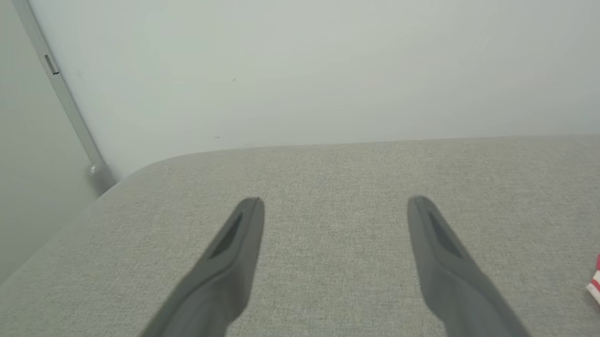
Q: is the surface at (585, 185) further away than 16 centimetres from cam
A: yes
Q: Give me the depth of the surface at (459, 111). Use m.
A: 0.613 metres
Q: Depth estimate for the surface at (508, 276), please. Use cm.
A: 22.8 centimetres
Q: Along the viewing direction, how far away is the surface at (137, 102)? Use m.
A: 0.771 metres
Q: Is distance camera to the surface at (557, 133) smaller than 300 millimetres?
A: no
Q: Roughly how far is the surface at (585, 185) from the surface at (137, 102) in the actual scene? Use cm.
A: 76.4 centimetres
